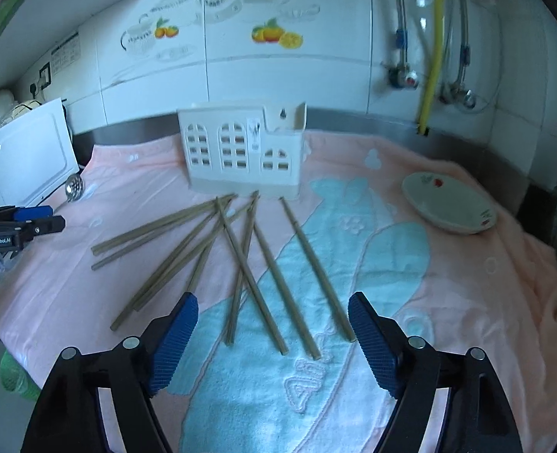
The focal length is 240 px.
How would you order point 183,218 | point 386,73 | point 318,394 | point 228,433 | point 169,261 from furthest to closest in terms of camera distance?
point 386,73 > point 183,218 > point 169,261 > point 318,394 > point 228,433

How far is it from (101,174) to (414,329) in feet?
2.187

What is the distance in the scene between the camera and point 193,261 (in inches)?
10.04

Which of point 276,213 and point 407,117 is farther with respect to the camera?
point 407,117

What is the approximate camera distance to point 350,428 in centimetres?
11.9

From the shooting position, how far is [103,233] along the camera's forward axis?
29.1cm

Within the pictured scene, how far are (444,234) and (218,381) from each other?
1.126 feet

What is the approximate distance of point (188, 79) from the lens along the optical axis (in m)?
0.414

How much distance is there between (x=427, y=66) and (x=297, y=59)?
0.864 feet

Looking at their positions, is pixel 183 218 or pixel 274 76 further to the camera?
pixel 274 76

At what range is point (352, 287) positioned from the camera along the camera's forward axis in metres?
0.227

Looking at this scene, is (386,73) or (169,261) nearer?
(169,261)

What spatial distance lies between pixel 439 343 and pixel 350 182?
12.36 inches

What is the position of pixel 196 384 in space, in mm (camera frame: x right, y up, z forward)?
(-63, -123, 147)

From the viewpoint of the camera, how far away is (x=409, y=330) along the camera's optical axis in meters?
0.183

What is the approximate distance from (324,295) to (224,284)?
3.92 inches

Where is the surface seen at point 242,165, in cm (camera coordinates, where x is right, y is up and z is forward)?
(-5.3, 8.9, 33.9)

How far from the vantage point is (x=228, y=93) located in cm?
43.0

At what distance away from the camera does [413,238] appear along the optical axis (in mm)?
287

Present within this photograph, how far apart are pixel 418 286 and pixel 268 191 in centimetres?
24.6

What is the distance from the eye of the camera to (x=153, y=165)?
469 millimetres

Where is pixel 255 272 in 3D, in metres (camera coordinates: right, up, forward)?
(-0.024, -0.048, 0.245)

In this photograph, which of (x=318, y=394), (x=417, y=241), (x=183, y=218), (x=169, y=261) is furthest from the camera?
(x=183, y=218)
